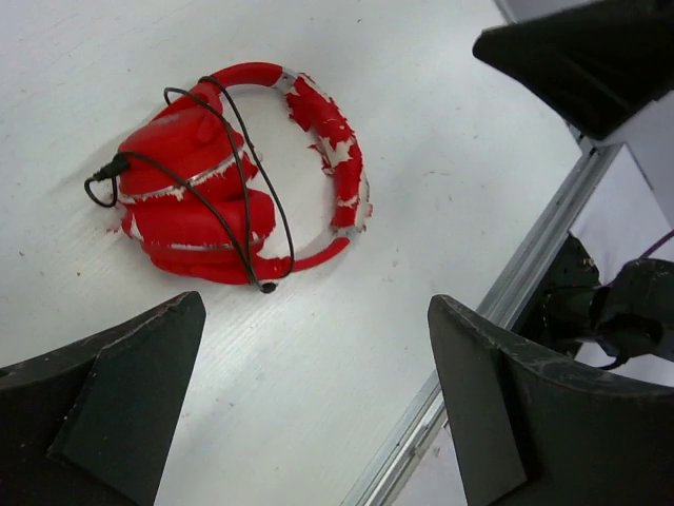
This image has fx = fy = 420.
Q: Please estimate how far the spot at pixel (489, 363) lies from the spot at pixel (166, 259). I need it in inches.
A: Somewhere around 8.4 inches.
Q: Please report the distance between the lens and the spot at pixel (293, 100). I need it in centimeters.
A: Estimated at 34.0 centimeters.
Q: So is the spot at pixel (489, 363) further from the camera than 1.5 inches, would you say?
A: Yes.
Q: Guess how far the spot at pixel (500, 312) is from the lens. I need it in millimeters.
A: About 452 millimeters.
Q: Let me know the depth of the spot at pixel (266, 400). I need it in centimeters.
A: Roughly 32.6 centimeters from the viewpoint.
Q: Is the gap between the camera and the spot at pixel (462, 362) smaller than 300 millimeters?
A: Yes.
